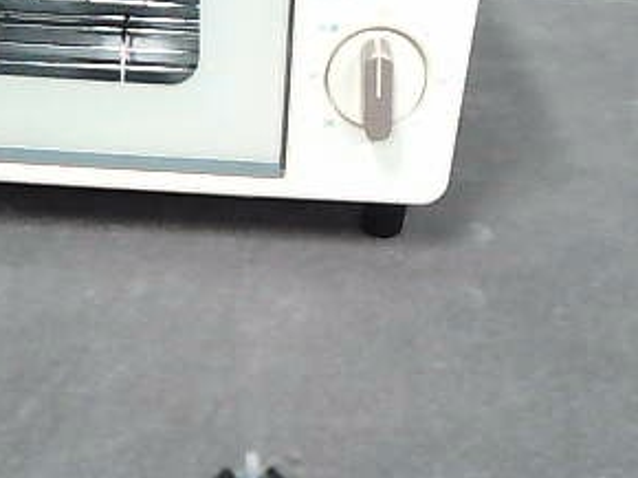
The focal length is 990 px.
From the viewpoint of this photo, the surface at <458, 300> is 39 cm away.
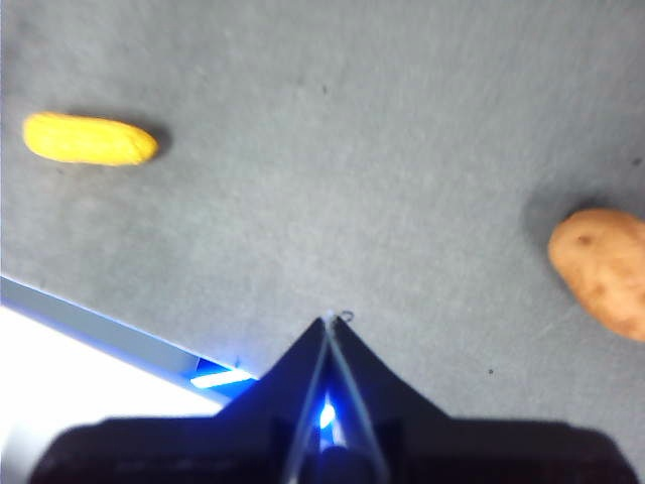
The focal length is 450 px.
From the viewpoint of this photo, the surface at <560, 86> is 35 cm away.
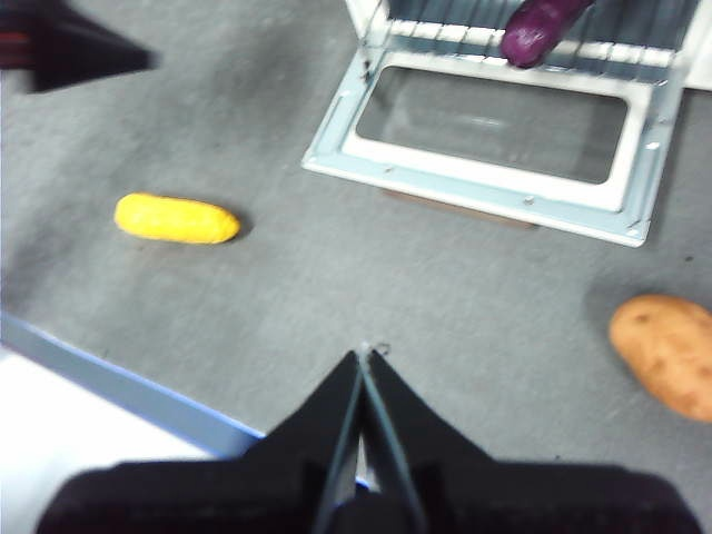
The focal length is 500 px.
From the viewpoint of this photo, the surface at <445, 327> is 42 cm away.
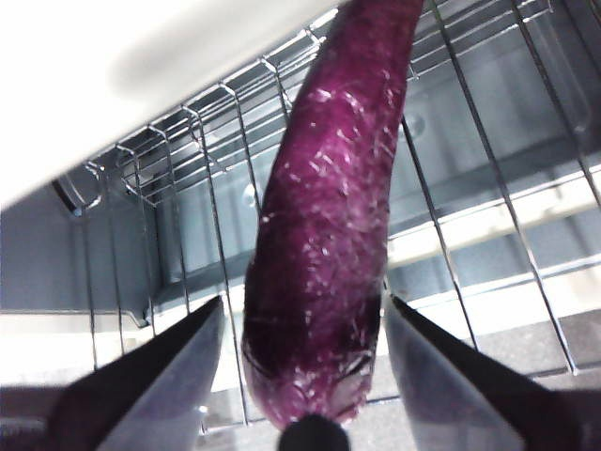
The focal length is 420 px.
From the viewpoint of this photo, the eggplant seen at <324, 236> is 11 cm away.
